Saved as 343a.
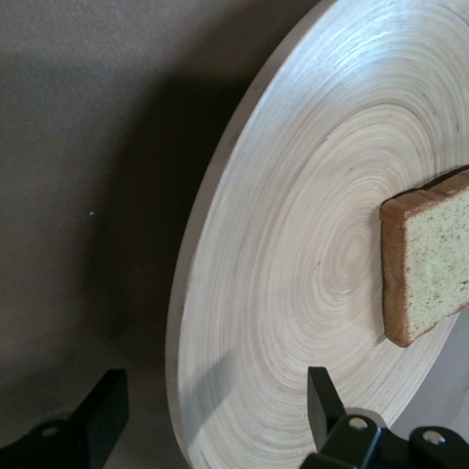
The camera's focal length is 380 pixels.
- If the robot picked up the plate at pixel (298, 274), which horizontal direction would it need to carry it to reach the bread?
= right
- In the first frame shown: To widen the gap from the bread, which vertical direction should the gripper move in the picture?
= down
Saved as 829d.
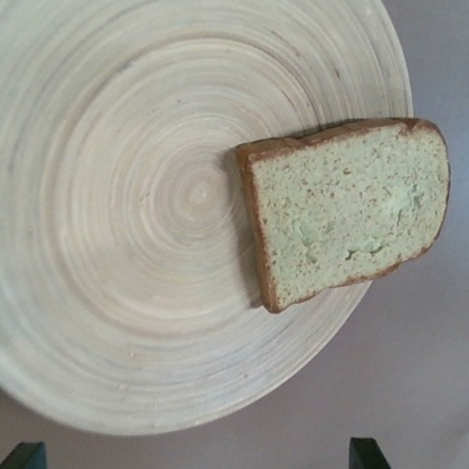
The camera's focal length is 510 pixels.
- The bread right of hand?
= yes
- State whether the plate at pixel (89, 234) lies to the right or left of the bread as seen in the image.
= left
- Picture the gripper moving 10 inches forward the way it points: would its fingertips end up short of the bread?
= no
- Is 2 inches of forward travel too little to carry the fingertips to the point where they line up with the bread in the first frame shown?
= yes
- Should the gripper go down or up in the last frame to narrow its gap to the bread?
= up
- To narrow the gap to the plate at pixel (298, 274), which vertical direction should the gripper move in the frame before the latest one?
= up
